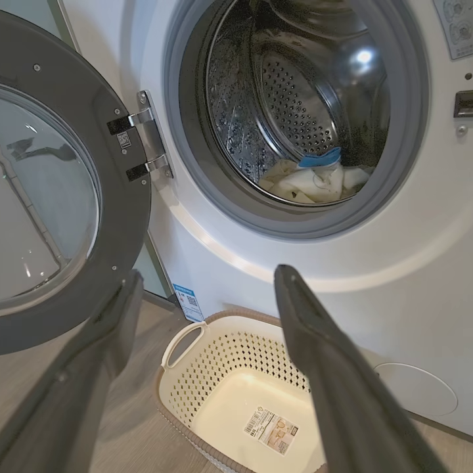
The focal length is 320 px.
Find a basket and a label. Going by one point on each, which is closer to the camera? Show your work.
Basket: pixel (232, 388), depth ≈ 62.1 cm
Label: pixel (270, 429), depth ≈ 53.7 cm
Depths: 53.7 < 62.1
Closer: label
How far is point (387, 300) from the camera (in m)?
0.390
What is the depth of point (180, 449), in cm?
55.2
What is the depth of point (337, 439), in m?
0.065
